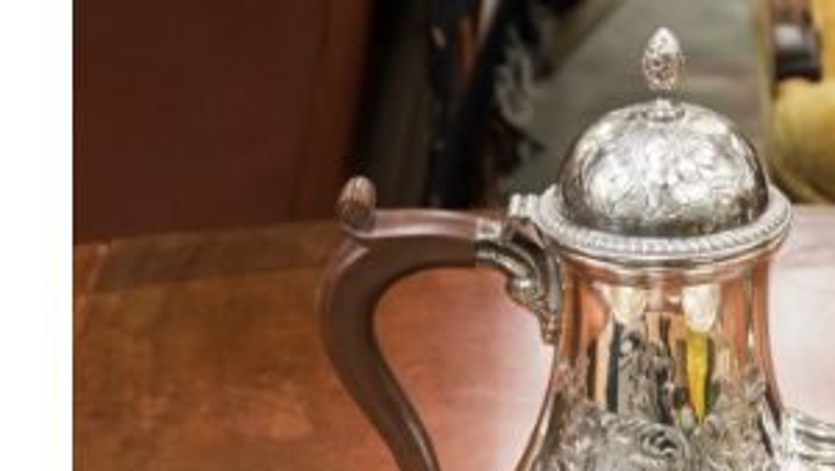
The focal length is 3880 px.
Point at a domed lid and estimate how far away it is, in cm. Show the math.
Position in the image: (663, 182)
Endpoints: (558, 179), (786, 199)
Size in the image = √((786 - 558)² + (199 - 179)²) = 229 px
Real size ≈ 7.2 cm
Distance from the camera = focal length · real size / size in the image = 3880 · 7.2 / 229 = 122.0 cm
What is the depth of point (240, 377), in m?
1.610
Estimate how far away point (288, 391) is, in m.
1.600
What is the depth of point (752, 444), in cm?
124.6
